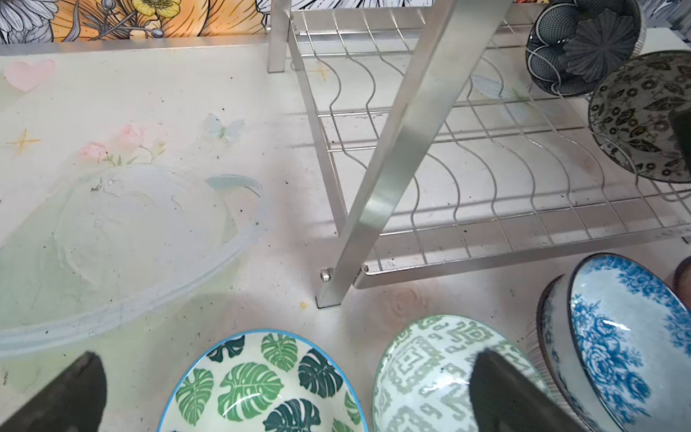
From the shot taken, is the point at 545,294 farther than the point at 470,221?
No

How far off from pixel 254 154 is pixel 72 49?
278 millimetres

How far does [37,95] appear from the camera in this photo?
35.0cm

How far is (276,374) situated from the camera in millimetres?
276

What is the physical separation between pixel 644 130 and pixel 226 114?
0.413 metres

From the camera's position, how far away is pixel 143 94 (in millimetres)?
378

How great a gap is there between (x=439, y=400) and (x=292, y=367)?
0.372 feet

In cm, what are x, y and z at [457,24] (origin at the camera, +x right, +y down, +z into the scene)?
(3.3, -5.4, 11.2)

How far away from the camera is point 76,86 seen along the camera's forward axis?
0.364 m

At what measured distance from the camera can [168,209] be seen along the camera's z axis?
0.329 meters

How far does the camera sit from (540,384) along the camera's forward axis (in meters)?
0.279

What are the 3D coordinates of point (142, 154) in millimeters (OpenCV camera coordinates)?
(-202, -57, 347)

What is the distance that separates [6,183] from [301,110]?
29.3 centimetres

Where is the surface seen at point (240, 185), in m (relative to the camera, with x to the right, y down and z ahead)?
(-0.103, -0.029, 0.356)

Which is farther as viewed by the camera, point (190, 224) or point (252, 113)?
point (252, 113)

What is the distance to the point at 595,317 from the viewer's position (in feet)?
1.093

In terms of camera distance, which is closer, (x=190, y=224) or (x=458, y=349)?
(x=458, y=349)

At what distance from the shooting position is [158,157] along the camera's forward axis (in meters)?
0.350

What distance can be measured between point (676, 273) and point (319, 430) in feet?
0.966

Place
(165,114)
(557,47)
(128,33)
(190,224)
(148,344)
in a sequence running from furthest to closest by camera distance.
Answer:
(557,47), (128,33), (165,114), (190,224), (148,344)

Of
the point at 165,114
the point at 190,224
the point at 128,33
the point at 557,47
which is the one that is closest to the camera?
the point at 190,224

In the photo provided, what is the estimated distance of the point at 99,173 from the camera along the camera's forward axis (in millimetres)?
329

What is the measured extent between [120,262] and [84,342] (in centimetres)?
6.0
